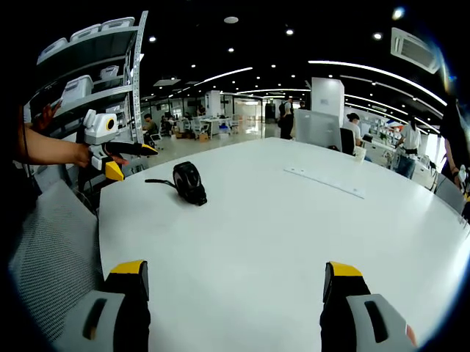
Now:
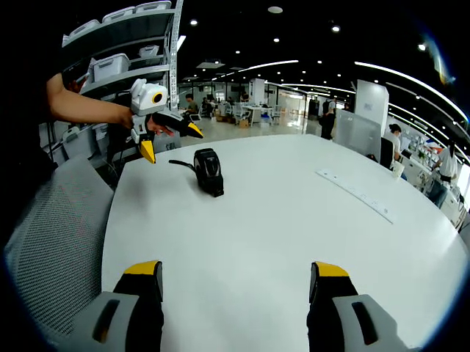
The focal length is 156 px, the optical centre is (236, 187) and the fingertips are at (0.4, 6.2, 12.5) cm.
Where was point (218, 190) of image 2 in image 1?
[202, 199]
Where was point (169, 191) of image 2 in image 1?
[152, 207]
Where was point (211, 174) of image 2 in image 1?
[193, 184]
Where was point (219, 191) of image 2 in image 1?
[203, 199]
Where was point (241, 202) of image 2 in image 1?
[225, 206]
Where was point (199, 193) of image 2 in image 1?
[182, 205]
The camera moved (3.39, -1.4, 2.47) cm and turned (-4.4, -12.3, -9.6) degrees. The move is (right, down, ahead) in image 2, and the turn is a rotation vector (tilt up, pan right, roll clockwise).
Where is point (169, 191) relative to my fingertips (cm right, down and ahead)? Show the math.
In image 1: (152, 207)
Lens distortion: too large to triangulate
Depth by eye ~ 33.6 cm
Right of the camera ~ -15.6 cm
Down from the camera ~ 1.1 cm
Offset = (right, down, depth) - fingertips = (-15.6, 1.1, 33.6) - (0.4, 6.2, 12.5) = (-16.0, -5.1, 21.1) cm
Between the fingers? no
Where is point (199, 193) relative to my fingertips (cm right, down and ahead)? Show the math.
In image 1: (182, 205)
Lens distortion: too large to triangulate
Depth by eye ~ 33.3 cm
Right of the camera ~ -8.2 cm
Down from the camera ~ 1.3 cm
Offset = (right, down, depth) - fingertips = (-8.2, 1.3, 33.3) - (0.4, 6.2, 12.5) = (-8.6, -4.9, 20.8) cm
Between the fingers? no
